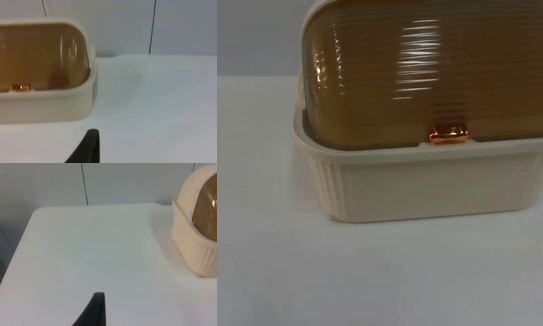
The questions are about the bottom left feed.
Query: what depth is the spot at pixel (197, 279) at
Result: 54.3 centimeters
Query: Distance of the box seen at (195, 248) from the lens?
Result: 51.9 centimeters
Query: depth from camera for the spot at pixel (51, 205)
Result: 85.7 centimeters
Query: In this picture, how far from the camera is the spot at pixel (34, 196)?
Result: 82.9 centimeters
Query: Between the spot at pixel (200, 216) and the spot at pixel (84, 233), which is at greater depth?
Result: the spot at pixel (84, 233)
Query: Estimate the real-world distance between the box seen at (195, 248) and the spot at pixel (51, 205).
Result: 59.1 centimeters
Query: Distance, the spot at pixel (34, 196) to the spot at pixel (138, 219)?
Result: 41.9 centimeters
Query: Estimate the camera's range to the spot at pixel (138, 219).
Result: 76.5 centimeters
